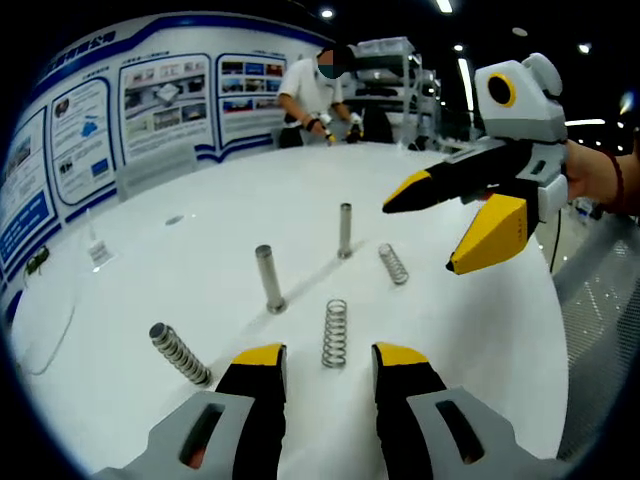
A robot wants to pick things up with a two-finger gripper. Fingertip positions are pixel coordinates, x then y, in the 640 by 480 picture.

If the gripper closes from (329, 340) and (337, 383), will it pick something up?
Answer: No

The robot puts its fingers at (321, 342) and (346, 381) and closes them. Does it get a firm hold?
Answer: No

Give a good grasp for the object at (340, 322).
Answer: [[308, 333], [362, 344]]

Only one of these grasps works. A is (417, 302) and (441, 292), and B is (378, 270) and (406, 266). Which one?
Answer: B

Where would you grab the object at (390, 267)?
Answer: [[373, 266], [405, 261]]

